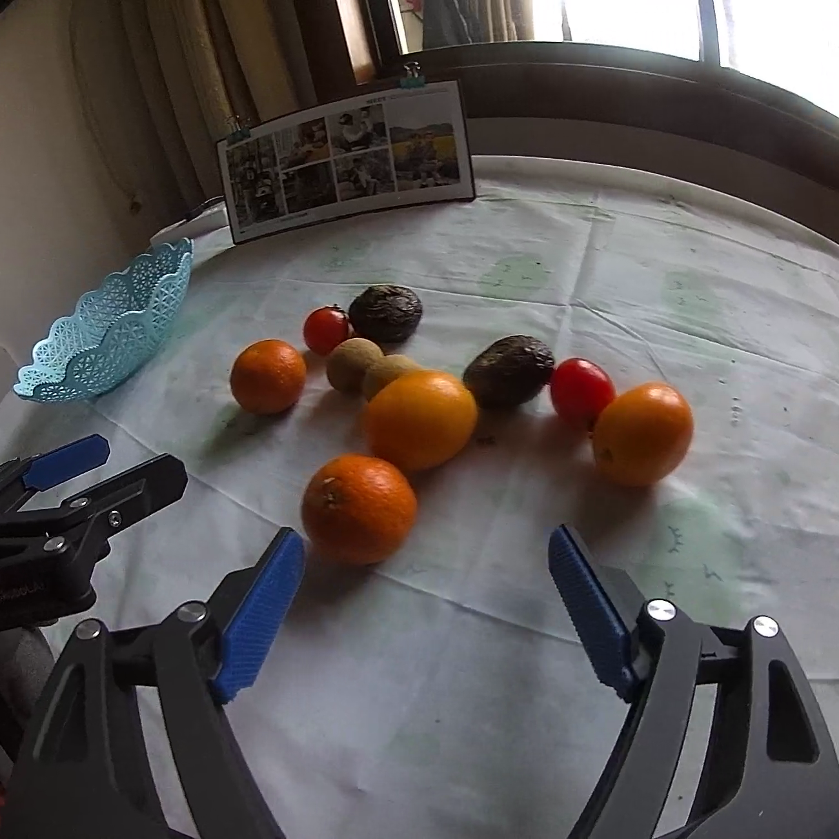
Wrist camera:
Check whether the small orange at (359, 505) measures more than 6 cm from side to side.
nope

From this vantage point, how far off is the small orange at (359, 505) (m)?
about 0.118 m

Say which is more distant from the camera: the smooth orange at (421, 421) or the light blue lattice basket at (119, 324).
the light blue lattice basket

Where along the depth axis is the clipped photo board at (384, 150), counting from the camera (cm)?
about 34.4 cm

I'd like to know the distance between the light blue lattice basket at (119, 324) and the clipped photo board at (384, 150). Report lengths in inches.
about 12.2 in

